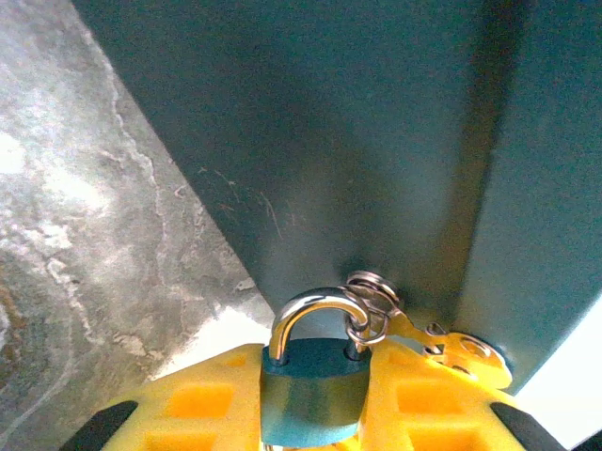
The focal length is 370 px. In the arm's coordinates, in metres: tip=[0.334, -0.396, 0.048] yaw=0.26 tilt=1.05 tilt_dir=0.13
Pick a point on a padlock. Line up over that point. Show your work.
Padlock: pixel (312, 391)
Where the gripper would land: (218, 319)
Gap right in the image ≈ -0.012 m (measured parallel to the ground, though from here the point appears right of the landing spot)
Gap up in the image ≈ 0.010 m (measured parallel to the ground, though from here the point appears below the landing spot)
Image right, in the arm's axes = (cos(yaw), sin(yaw)) = (cos(0.26), sin(0.26)) = (0.966, 0.257)
Image up, in the arm's axes = (-sin(yaw), cos(yaw)) = (-0.257, 0.966)
Move = gap right * image right + gap up * image up = -0.012 * (0.966, 0.257) + 0.010 * (-0.257, 0.966) = (-0.014, 0.007) m
Target = tip + move = (0.334, -0.396) + (-0.014, 0.007) = (0.320, -0.389) m
Distance to move = sqrt((-0.014)^2 + 0.007^2) = 0.016 m
Already lined up (within 0.02 m)? 0.016 < 0.02, so yes
